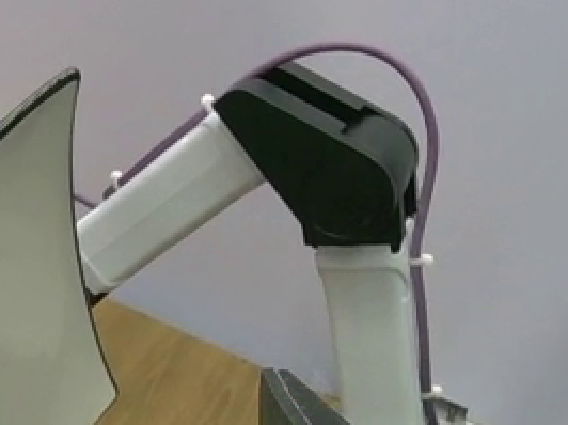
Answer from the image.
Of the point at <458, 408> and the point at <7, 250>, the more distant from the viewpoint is the point at <458, 408>.
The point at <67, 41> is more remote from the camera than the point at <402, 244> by 38.1 centimetres.
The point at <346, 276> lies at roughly 54.3 centimetres from the camera.
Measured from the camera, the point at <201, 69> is 89.0 centimetres away.
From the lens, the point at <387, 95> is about 85.7 centimetres away.
